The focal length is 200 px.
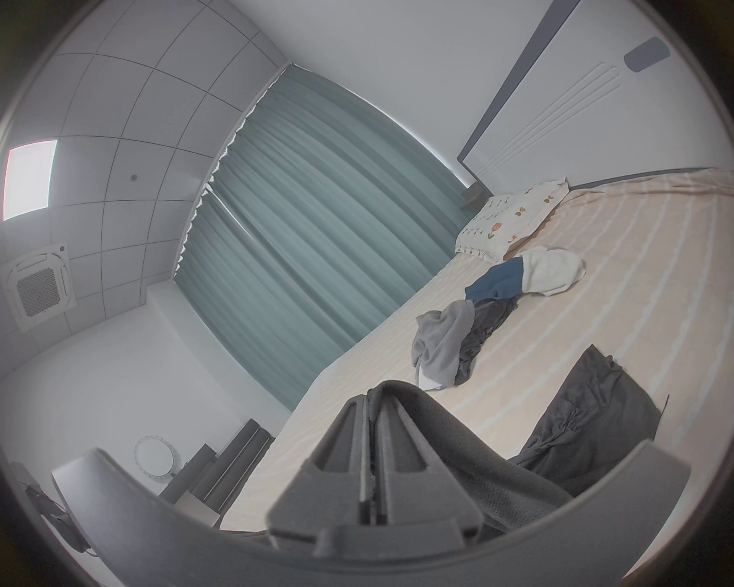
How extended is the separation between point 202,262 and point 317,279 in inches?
67.79

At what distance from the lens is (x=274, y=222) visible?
1.750 m

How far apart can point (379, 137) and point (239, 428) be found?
354.9 cm

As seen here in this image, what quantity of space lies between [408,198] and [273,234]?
1.303 meters

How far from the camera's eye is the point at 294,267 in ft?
6.031

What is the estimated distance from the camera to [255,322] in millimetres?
2151

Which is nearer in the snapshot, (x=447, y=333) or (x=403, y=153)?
(x=447, y=333)

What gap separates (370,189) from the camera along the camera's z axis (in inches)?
59.55

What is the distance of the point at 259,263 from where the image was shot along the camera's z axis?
1.910 m

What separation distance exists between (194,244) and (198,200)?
1.889 feet

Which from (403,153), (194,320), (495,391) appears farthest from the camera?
(194,320)

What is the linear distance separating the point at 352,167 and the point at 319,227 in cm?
59.3

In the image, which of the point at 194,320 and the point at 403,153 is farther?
the point at 194,320

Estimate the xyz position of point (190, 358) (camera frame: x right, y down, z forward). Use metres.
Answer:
(-2.352, 0.867, 2.032)

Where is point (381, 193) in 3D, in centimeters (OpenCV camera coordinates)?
(12.2, -82.1, 150.7)

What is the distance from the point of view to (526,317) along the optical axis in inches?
14.87

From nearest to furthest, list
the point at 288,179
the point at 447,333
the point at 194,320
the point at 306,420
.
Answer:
the point at 447,333
the point at 306,420
the point at 288,179
the point at 194,320

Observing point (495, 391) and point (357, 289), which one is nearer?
point (495, 391)

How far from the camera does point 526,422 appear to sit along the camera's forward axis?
0.212 meters

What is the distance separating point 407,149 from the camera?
1374 mm

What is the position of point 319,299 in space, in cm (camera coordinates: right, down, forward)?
(-45.7, 5.4, 188.0)

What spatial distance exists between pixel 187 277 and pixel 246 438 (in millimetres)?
2330

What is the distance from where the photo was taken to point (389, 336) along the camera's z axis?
1.070m
